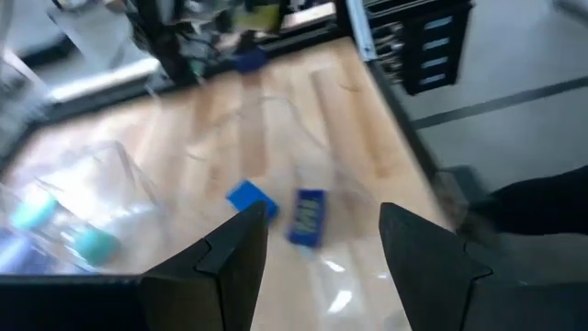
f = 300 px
Question: Jaw opening for the blue block @ 307,229 in centimeters?
Answer: About 3.2 centimetres

